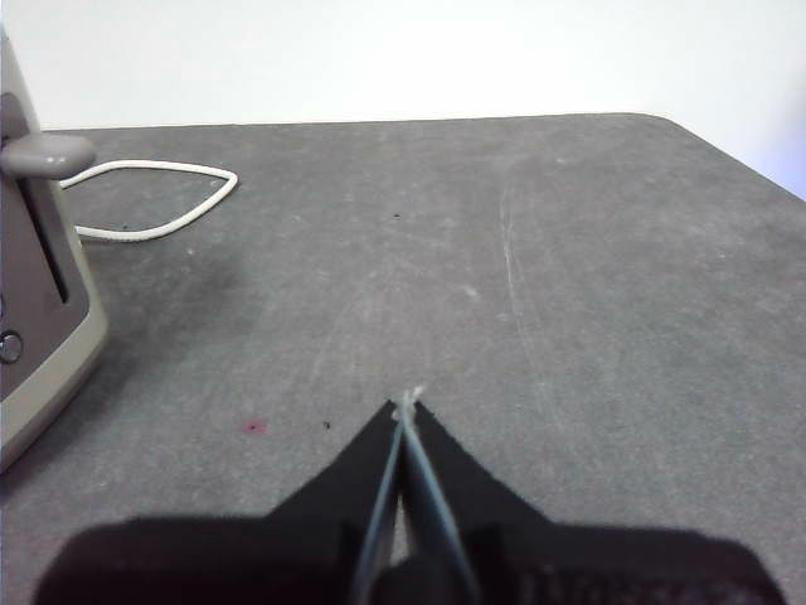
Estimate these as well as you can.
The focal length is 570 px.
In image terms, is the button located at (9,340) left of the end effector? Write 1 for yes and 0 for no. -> 1
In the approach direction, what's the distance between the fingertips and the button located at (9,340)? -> 10.2 centimeters
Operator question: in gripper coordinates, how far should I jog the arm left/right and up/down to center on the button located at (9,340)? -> left: 16.9 centimeters, then down: 3.0 centimeters
